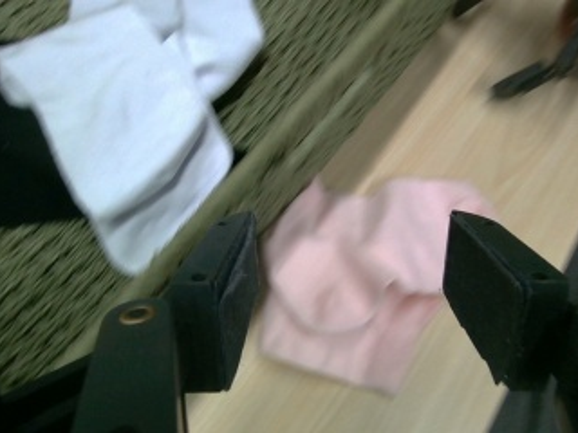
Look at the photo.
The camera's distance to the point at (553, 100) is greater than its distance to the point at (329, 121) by 5.0 inches.
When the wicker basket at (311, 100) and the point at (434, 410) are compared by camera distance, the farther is the point at (434, 410).
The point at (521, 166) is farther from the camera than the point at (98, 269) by 2.6 inches.
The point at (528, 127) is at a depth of 11.8 inches.
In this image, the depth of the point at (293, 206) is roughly 9.8 inches.
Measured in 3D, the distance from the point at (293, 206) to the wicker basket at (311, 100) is 4.5 inches.
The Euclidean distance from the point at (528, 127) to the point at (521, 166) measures 1.5 inches.
